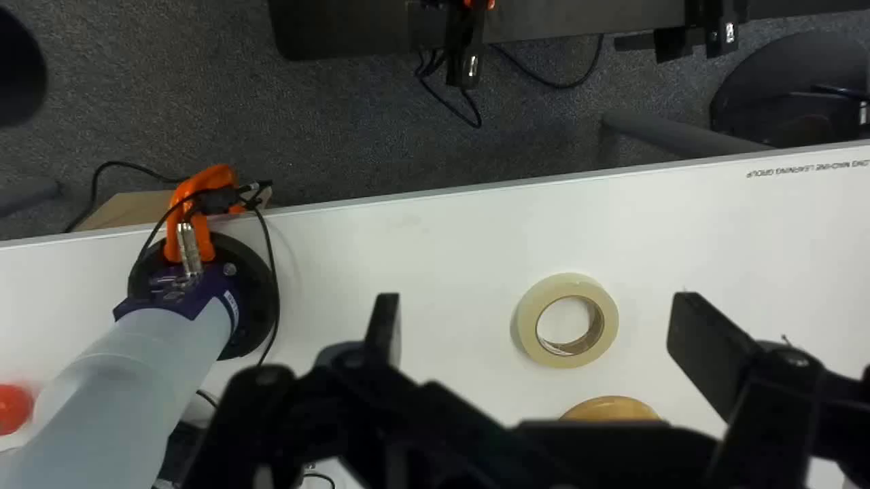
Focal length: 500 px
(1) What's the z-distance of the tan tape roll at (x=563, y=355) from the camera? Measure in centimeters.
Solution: 60
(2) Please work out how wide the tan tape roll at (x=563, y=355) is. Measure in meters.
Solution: 0.12
